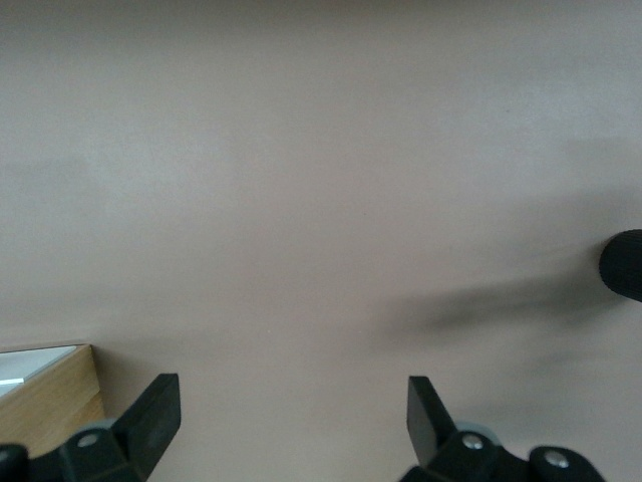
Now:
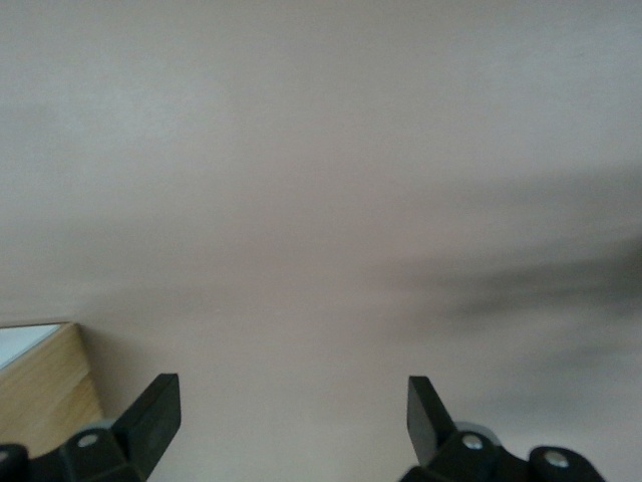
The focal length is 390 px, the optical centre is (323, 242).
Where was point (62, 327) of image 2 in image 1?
[78, 348]
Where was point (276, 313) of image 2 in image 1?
[268, 331]
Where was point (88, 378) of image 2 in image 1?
[99, 396]
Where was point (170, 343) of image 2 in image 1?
[173, 362]
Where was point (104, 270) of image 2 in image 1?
[119, 295]
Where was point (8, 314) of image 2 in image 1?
[31, 338]
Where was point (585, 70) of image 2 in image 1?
[513, 122]
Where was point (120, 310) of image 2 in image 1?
[131, 332]
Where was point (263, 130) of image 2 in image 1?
[256, 174]
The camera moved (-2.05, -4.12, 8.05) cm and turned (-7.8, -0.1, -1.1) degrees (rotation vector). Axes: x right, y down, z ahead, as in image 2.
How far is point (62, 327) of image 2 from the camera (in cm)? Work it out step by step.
Match in image 1: (78, 348)
Lens distortion: small
Corrected for the turn = (78, 348) rotated by (7.8, 0.1, 1.1) degrees = (84, 288)
Shift in y = 288 - 327 = -39 px
Pixels from centre = 288 - 242 = 46 px
Depth = (focal length · move down - pixels from centre · move ahead) / shift = (390 · (-4.12) - 46 · 8.05) / (-39) = (-1606.8 - 370.3) / (-39) = -1977.1 / (-39) = 50.7 cm
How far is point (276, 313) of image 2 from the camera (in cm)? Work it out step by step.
Match in image 1: (268, 331)
Lens distortion: small
Corrected for the turn = (268, 331) rotated by (7.8, 0.1, 1.1) degrees = (269, 275)
Shift in y = 275 - 313 = -38 px
Pixels from centre = 275 - 242 = 33 px
Depth = (focal length · move down - pixels from centre · move ahead) / shift = (390 · (-4.12) - 33 · 8.05) / (-38) = (-1606.8 - 265.65) / (-38) = -1872.45 / (-38) = 49.3 cm
